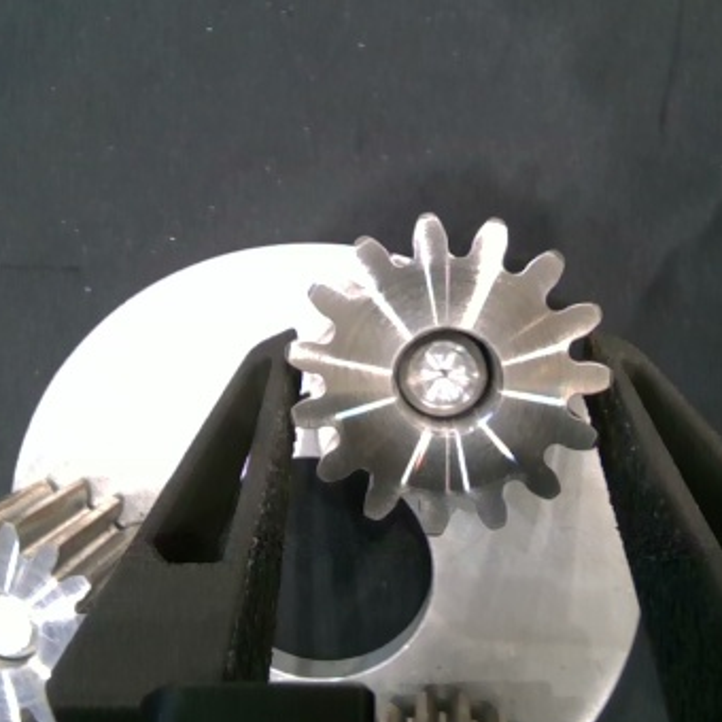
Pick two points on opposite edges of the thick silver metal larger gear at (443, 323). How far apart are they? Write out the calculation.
Physical size ≈ 4.4 cm
Endpoints: (432, 214), (464, 508)
Size in the image = √((464 - 432)² + (508 - 214)²) = 296 px
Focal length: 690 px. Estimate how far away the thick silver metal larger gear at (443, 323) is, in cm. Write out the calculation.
Distance = focal length × physical size / size in the image = 690 × 4.4 / 296 = 10.3 cm
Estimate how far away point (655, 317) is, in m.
0.14
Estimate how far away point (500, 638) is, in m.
0.15
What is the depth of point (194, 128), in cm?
14.1
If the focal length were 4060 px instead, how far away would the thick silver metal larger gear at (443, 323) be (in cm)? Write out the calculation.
Distance = focal length × physical size / size in the image = 4060 × 4.4 / 296 = 60.4 cm
